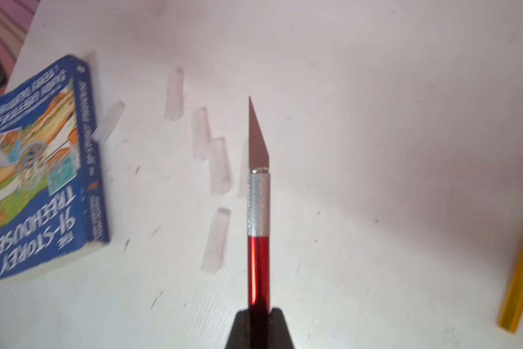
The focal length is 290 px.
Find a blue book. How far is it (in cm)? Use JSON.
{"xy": [45, 192], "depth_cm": 28.3}
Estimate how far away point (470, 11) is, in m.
0.175
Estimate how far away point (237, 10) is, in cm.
25.3
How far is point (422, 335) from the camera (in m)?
0.159
